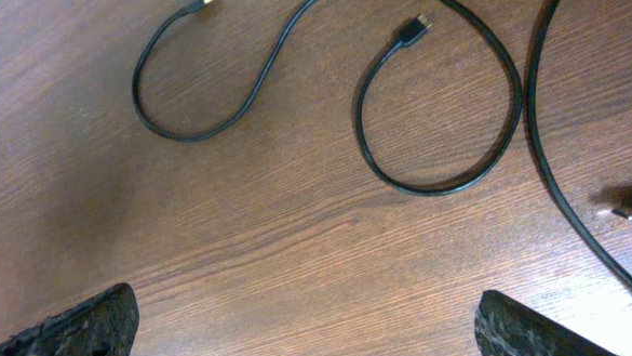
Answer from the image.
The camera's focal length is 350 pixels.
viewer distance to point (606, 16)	10in
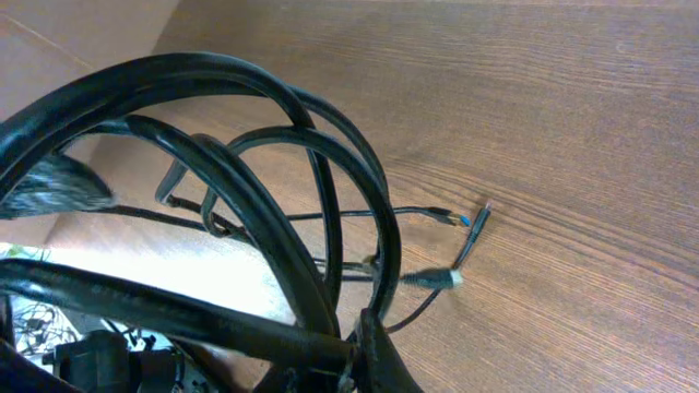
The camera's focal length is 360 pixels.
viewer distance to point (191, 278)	22in
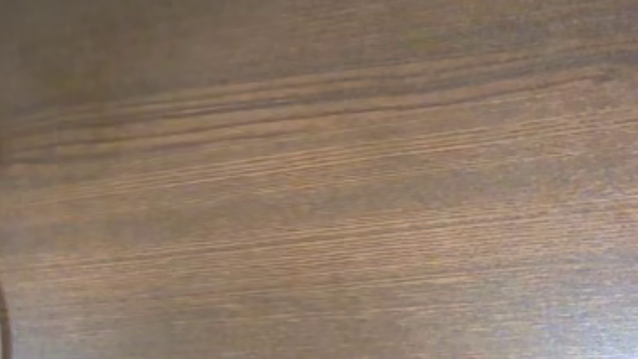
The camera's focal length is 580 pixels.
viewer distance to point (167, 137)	15in
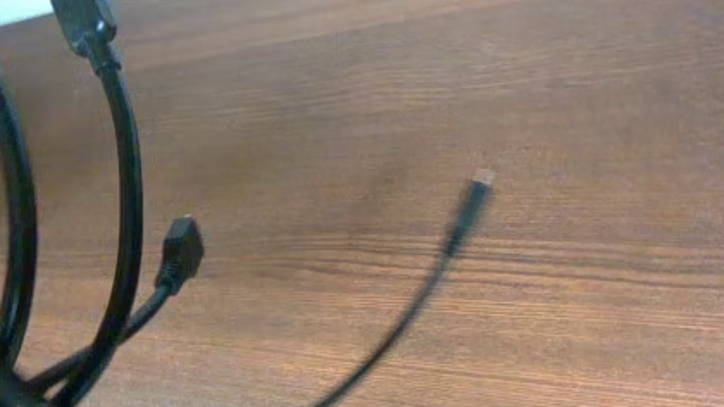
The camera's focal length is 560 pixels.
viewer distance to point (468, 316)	16in
